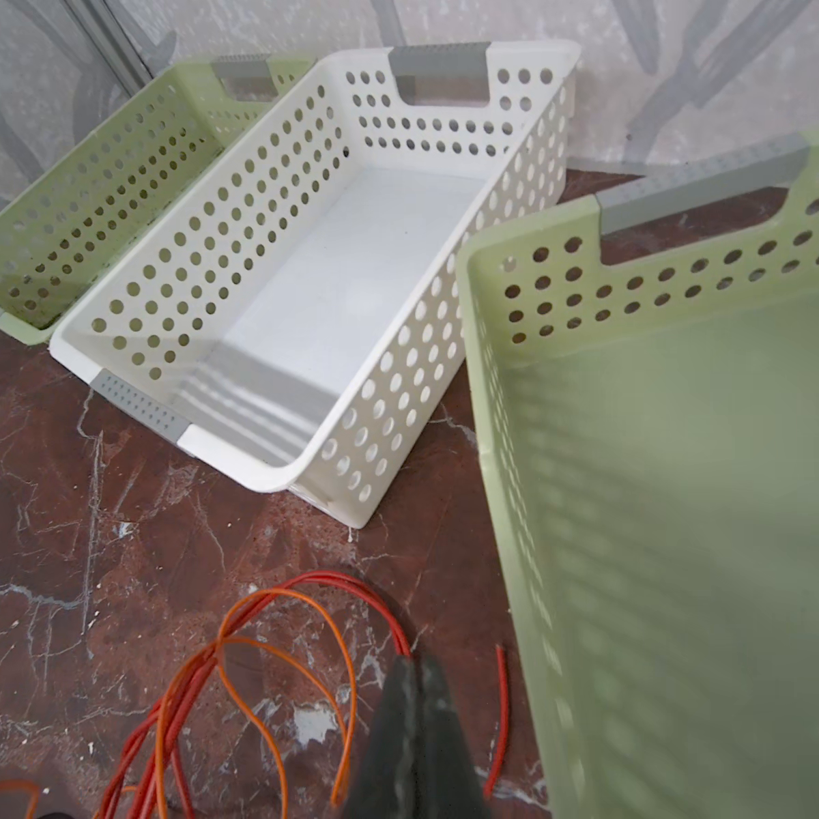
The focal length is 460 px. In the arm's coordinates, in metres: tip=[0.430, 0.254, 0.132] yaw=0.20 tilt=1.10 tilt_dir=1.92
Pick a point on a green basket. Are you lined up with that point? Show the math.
Green basket: pixel (482, 396)
Where the gripper would land if lowered straight down: (488, 715)
Gap right in the picture ~ 0.020 m
Gap up in the picture ~ 0.088 m
Picture right, in the arm's axes = (cos(yaw), sin(yaw)) = (cos(0.20), sin(0.20)) = (0.980, 0.199)
Picture up, in the arm's axes = (-sin(yaw), cos(yaw)) = (-0.199, 0.980)
Move = gap right * picture right + gap up * picture up = 0.020 * (0.980, 0.199) + 0.088 * (-0.199, 0.980) = (0.002, 0.090) m
Target = tip + move = (0.430, 0.254) + (0.002, 0.090) = (0.432, 0.344) m
Length of the move = sqrt(0.002**2 + 0.090**2) = 0.090 m
Lined up (within 0.02 m)? 0.090 >= 0.02, so no
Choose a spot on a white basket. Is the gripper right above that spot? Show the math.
White basket: pixel (409, 333)
Where the gripper would land if lowered straight down: (488, 715)
Gap right in the picture ~ -0.010 m
Gap up in the picture ~ 0.133 m
Picture right, in the arm's axes = (cos(yaw), sin(yaw)) = (cos(0.20), sin(0.20)) = (0.980, 0.199)
Picture up, in the arm's axes = (-sin(yaw), cos(yaw)) = (-0.199, 0.980)
Move = gap right * picture right + gap up * picture up = -0.010 * (0.980, 0.199) + 0.133 * (-0.199, 0.980) = (-0.036, 0.128) m
Target = tip + move = (0.430, 0.254) + (-0.036, 0.128) = (0.394, 0.382) m
Length of the move = sqrt((-0.036)**2 + 0.128**2) = 0.133 m
Lined up (within 0.02 m)? 0.133 >= 0.02, so no
